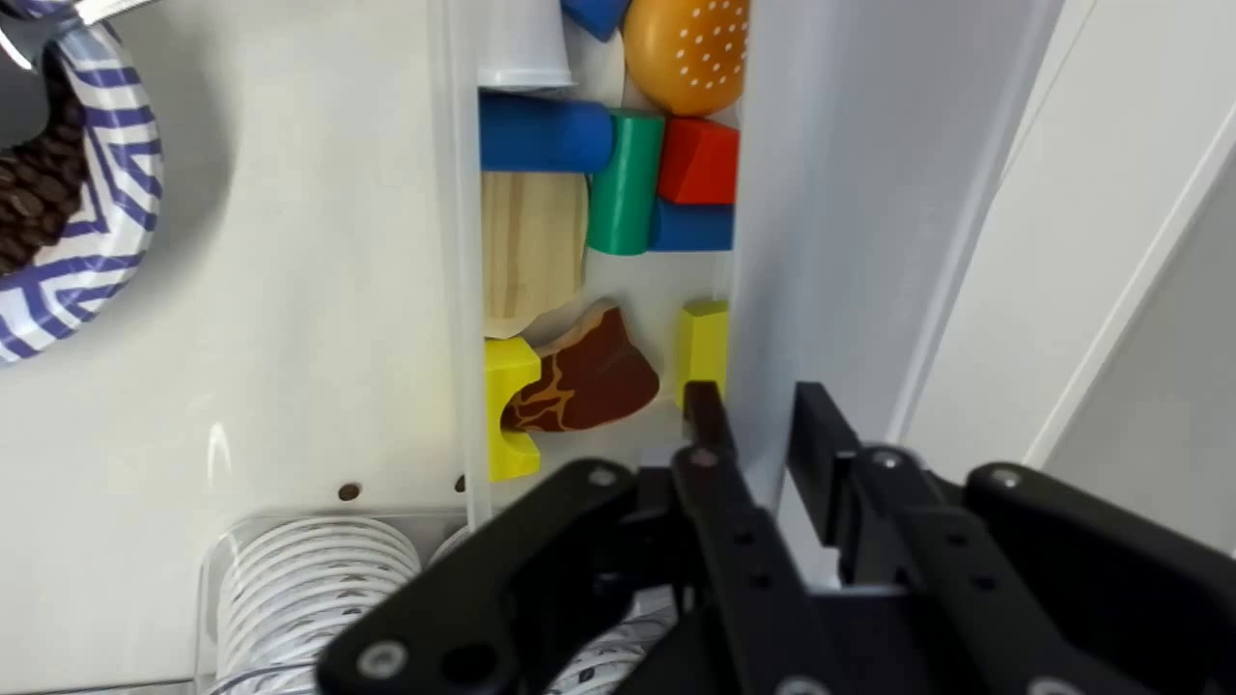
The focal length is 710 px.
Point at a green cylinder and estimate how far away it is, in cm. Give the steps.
Pixel: (624, 184)
Edges: (615, 254), (633, 111)
Size in the image = √((633 - 615)² + (254 - 111)²) = 144 px
Physical size ≈ 6.3 cm
Depth = focal length · physical size / size in the image = 710 · 6.3 / 144 = 31.1 cm
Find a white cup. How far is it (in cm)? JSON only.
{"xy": [521, 46], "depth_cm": 26.3}
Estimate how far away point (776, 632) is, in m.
0.077
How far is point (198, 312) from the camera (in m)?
0.278
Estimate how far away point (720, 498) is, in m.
0.110
